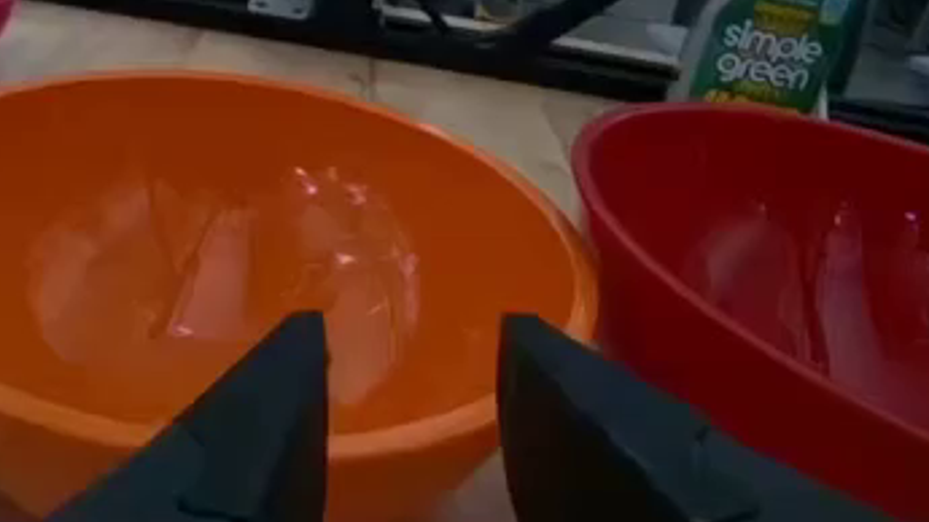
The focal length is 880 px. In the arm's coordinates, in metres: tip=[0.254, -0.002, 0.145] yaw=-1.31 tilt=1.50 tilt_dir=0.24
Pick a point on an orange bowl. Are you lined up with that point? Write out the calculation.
Orange bowl: pixel (208, 254)
Spot straight below the gripper: below the picture
Gap right in the picture ≈ -0.049 m
Gap up in the picture ≈ 0.218 m
Picture right, in the arm's axes = (cos(yaw), sin(yaw)) = (cos(-1.31), sin(-1.31)) = (0.258, -0.966)
Picture up, in the arm's axes = (-sin(yaw), cos(yaw)) = (0.966, 0.258)
Move = gap right × picture right + gap up × picture up = -0.049 × (0.258, -0.966) + 0.218 × (0.966, 0.258) = (0.198, 0.104) m
New position = tip + move = (0.254, -0.002) + (0.198, 0.104) = (0.452, 0.102) m
Distance to move = √(0.198² + 0.104²) = 0.224 m
Lined up (within 0.02 m)? 0.224 ≥ 0.02, so no
